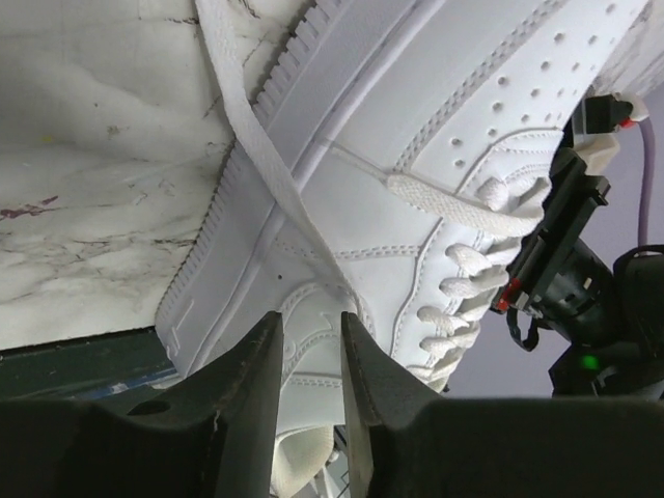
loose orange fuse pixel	Not in the image
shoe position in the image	[466, 93]
